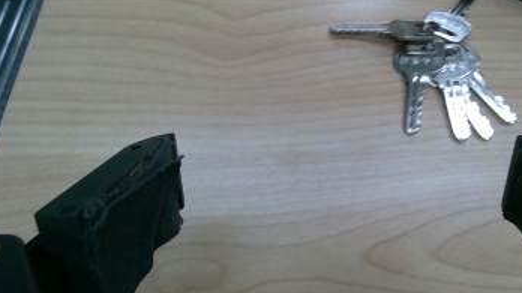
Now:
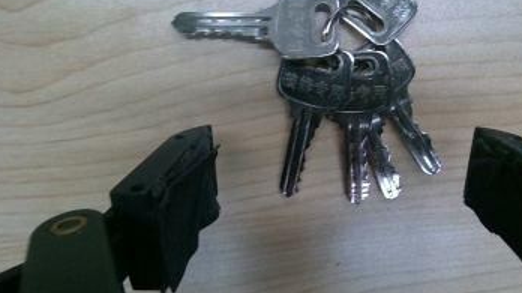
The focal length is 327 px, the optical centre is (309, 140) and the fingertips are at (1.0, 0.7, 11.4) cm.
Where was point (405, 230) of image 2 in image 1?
[503, 167]
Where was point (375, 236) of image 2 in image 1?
[483, 171]
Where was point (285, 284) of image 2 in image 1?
[418, 211]
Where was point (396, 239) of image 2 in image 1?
[499, 175]
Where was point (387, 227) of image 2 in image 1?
[490, 164]
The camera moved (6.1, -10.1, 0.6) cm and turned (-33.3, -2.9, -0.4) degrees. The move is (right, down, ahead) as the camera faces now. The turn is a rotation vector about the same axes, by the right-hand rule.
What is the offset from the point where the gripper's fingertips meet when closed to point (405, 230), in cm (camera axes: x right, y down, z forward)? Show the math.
Match in image 1: (503, 167)
Lens distortion: small
Corrected for the turn = (503, 167) rotated by (33.3, 2.9, 0.4) degrees = (556, -39)
Disparity in y = -39 - 230 = -269 px
Pixels from centre = -39 - 140 = -179 px
Depth = (focal length * move down - pixels from centre * move ahead) / disparity = (327 * (-10.1) - (-179) * 0.6) / (-269) = (-3302.7 - (-107.4)) / (-269) = -3195.3 / (-269) = 11.9 cm
Right of the camera = (x - centre x) * depth / focal length = (405 - 309) * 11.9 / 327 = 3.5 cm
Down from the camera = (y - centre y) * depth / focal length = (230 - 140) * 11.9 / 327 = 3.3 cm
Offset = (right, down, depth) - fingertips = (3.5, 3.3, 11.9) - (1.0, 0.7, 11.4) = (2.5, 2.6, 0.5) cm
Would closing now pinch that exact spot? no
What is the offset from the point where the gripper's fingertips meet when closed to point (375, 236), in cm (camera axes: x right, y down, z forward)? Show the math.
Match in image 1: (483, 171)
Lens distortion: small
Corrected for the turn = (483, 171) rotated by (33.3, 2.9, 0.4) degrees = (530, -34)
Disparity in y = -34 - 236 = -270 px
Pixels from centre = -34 - 140 = -174 px
Depth = (focal length * move down - pixels from centre * move ahead) / disparity = (327 * (-10.1) - (-174) * 0.6) / (-270) = (-3302.7 - (-104.4)) / (-270) = -3198.3 / (-270) = 11.8 cm
Right of the camera = (x - centre x) * depth / focal length = (375 - 309) * 11.8 / 327 = 2.4 cm
Down from the camera = (y - centre y) * depth / focal length = (236 - 140) * 11.8 / 327 = 3.5 cm
Offset = (right, down, depth) - fingertips = (2.4, 3.5, 11.8) - (1.0, 0.7, 11.4) = (1.4, 2.8, 0.4) cm
Would closing now pinch that exact spot? no
